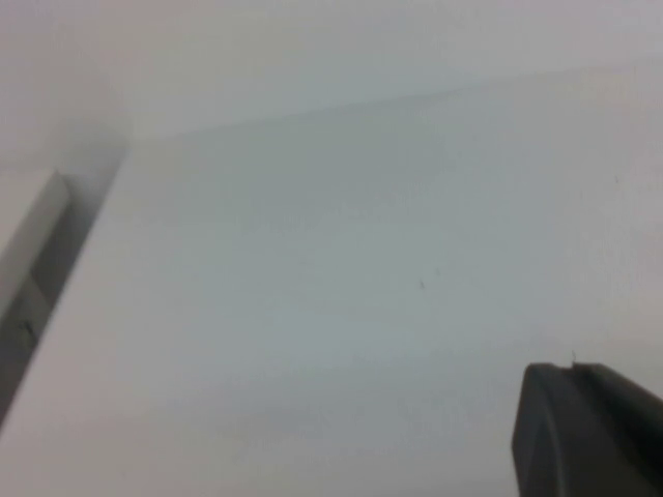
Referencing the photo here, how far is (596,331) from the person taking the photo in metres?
0.31

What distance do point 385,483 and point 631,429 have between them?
7.38 inches

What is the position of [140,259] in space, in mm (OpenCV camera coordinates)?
(-134, 3, 439)

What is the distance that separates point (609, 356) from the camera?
0.981 ft

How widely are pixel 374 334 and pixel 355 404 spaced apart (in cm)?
4.7

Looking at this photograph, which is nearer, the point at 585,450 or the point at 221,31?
the point at 585,450

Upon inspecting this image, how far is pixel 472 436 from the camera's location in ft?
0.91

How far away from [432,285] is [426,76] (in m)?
0.25

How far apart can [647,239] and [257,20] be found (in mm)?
338

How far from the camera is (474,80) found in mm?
550

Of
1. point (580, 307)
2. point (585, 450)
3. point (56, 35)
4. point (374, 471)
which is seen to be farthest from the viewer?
point (56, 35)

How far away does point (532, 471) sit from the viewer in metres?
0.11

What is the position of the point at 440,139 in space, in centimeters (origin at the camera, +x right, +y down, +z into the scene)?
(8.4, -9.1, 49.5)

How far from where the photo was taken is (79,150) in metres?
0.59

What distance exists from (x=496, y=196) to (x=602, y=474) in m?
0.36

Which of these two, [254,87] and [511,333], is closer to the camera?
[511,333]

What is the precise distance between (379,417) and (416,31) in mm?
350

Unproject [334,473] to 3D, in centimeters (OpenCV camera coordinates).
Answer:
(0.0, 9.5, 27.3)

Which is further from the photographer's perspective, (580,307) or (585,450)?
(580,307)

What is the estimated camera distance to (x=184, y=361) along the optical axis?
1.139 ft

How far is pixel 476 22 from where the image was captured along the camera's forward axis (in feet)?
1.70

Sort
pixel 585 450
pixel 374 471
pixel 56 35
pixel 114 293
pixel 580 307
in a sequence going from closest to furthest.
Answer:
pixel 585 450 → pixel 374 471 → pixel 580 307 → pixel 114 293 → pixel 56 35

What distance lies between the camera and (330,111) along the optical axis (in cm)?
56.9
